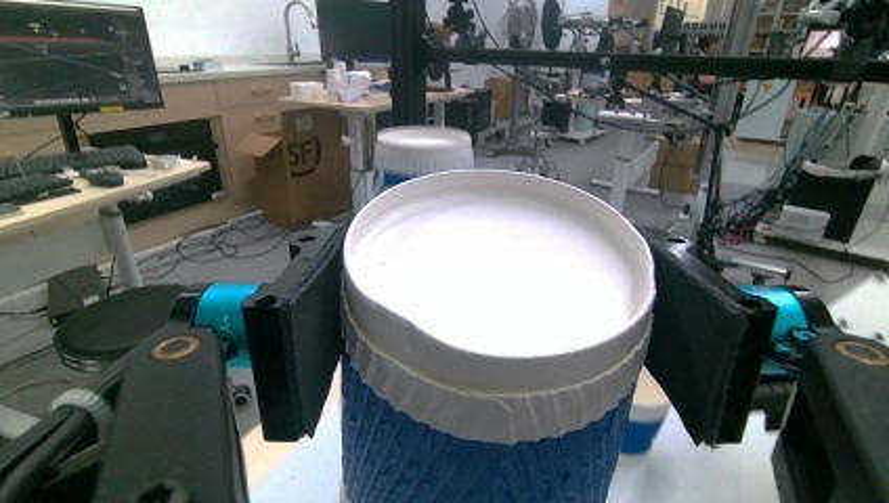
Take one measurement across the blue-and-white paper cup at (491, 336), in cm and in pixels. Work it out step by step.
Physical span: about 5.3 cm
Opposite edges: (347, 336), (646, 336)
Apparent span = 646 - 347 = 299 px
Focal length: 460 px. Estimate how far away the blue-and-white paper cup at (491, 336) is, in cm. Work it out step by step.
Distance = focal length * physical span / apparent span = 460 * 5.3 / 299 = 8.2 cm
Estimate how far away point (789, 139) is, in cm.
267.5
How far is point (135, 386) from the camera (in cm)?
5.9
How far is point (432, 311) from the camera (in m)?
0.08
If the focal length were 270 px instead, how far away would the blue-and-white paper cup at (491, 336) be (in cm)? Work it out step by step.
Distance = focal length * physical span / apparent span = 270 * 5.3 / 299 = 4.8 cm
